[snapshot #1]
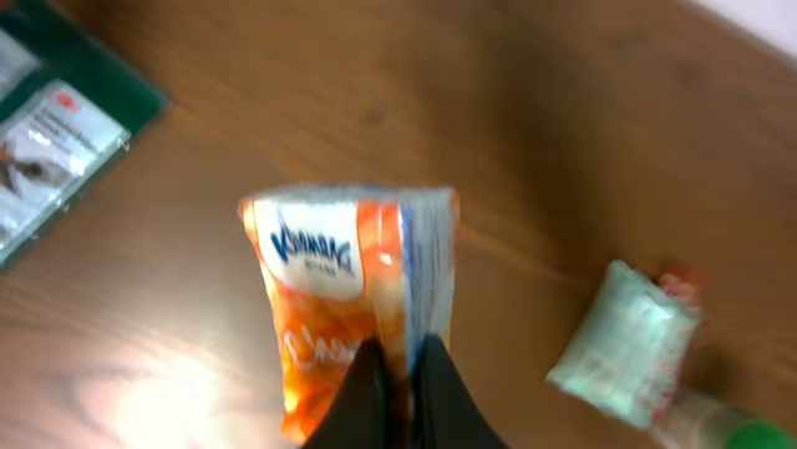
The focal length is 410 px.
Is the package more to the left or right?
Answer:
right
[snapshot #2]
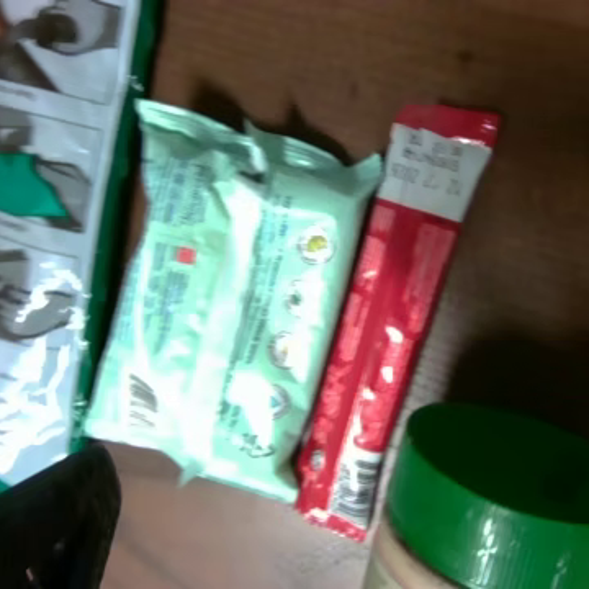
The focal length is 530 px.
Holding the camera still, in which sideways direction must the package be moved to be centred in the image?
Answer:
left
